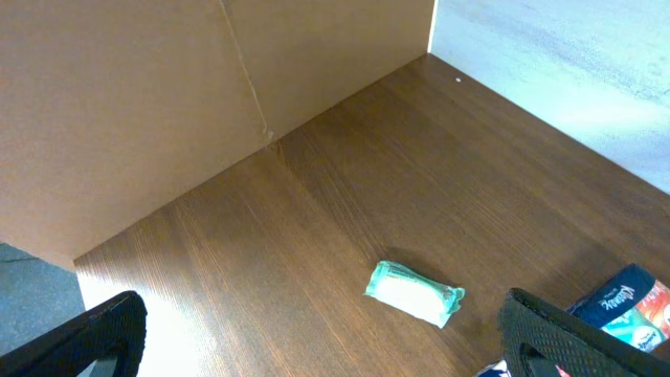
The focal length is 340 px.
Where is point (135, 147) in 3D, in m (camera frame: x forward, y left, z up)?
(0.497, 0.295, 0.062)

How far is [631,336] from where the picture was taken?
1.176 feet

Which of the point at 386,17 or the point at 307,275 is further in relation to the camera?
the point at 386,17

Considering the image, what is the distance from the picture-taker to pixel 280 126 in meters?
0.649

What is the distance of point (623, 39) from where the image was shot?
456 millimetres

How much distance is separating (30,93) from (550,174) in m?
0.724

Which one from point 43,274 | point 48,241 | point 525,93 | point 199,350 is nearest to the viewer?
point 199,350

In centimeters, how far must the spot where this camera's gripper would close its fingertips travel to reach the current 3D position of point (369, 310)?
39.6

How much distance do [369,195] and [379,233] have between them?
0.237 feet

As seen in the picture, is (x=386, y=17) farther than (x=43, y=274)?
No

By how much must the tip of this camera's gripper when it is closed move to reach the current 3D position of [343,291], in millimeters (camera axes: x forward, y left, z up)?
(388, -12, -111)

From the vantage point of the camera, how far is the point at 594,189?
1.748ft

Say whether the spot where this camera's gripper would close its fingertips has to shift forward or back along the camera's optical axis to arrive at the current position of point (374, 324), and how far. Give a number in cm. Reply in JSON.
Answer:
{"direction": "forward", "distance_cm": 35.9}

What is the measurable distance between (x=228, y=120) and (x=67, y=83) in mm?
221

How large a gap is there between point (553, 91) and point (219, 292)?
637 millimetres

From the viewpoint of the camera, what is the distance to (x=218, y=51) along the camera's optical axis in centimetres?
48.0

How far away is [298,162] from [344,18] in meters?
0.261

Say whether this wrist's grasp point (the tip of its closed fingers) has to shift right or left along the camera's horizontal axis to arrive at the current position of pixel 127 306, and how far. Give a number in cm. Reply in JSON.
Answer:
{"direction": "left", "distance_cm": 4.9}

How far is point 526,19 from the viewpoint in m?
0.549

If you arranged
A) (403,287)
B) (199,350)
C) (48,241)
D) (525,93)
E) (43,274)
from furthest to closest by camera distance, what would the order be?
(43,274), (525,93), (48,241), (199,350), (403,287)

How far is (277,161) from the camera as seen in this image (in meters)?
0.635

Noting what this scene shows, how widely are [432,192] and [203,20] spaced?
1.376 feet

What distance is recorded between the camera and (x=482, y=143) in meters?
0.607

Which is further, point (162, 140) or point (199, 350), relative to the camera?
point (162, 140)

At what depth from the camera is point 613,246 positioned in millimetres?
478

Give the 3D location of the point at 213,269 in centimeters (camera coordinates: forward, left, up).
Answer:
(52.4, 19.0, -12.4)

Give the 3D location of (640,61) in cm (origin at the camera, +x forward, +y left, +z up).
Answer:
(45.4, -41.0, 17.3)
